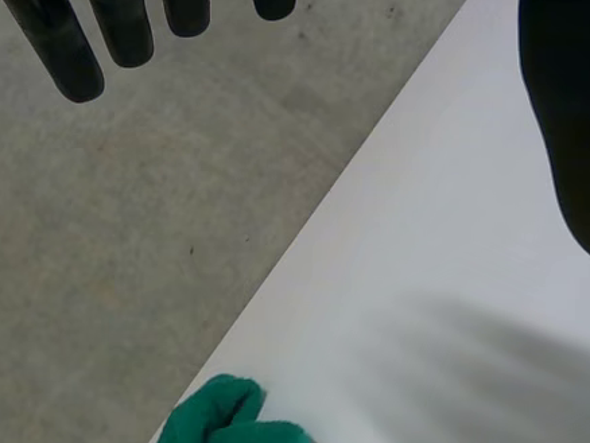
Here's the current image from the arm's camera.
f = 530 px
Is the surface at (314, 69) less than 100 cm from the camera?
Yes
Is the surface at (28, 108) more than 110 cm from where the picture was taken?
No
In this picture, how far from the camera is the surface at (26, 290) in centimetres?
61.3 cm
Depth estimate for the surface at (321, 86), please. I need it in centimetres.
70.1 cm
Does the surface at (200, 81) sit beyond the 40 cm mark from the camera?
Yes
